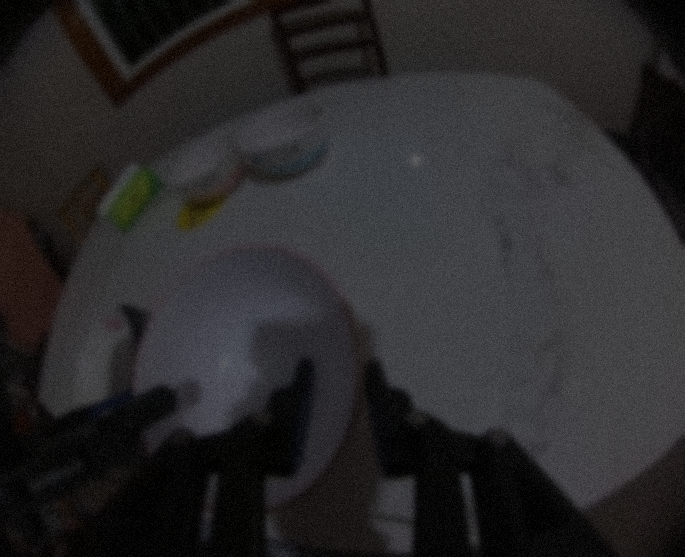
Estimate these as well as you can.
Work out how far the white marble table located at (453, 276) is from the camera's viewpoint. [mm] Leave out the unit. 201
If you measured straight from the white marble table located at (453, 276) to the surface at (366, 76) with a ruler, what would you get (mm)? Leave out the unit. 1094
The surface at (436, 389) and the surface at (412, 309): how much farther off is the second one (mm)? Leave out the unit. 33
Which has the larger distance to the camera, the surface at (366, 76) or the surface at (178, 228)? surface at (366, 76)
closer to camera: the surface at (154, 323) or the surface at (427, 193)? surface at (154, 323)
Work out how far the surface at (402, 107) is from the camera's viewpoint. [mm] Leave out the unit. 362
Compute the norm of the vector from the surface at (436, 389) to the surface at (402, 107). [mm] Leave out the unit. 402
